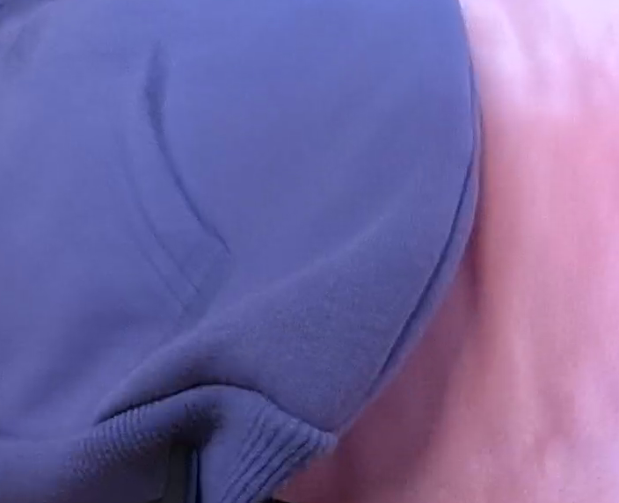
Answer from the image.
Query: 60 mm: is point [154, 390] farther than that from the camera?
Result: Yes
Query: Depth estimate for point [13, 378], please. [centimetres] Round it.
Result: I'd estimate 15 cm.
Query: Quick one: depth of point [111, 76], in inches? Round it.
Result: That's 9 in.
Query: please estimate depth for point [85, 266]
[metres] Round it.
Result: 0.17 m or so.
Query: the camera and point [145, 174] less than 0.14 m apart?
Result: No
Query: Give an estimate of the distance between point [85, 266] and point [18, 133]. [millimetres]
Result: 103 mm or so.
